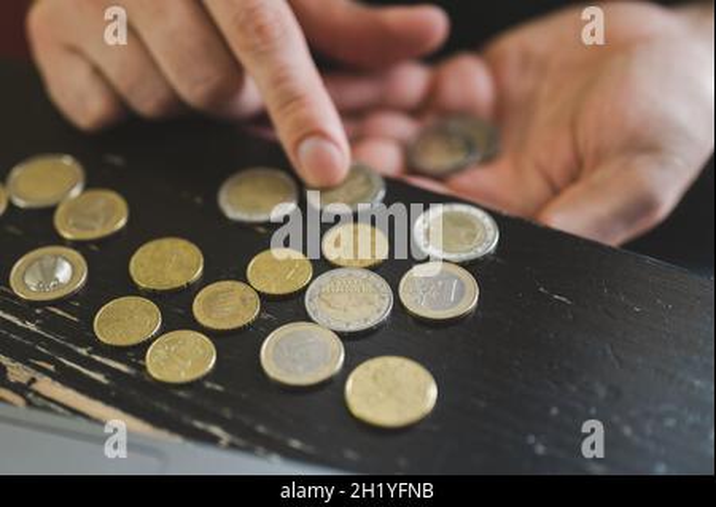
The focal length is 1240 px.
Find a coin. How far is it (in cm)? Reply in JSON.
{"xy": [390, 391], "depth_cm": 33.9}
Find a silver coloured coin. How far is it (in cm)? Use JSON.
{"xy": [349, 301], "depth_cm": 36.2}
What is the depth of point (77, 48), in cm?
45.8
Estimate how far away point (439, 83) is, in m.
0.521
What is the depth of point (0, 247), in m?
0.395
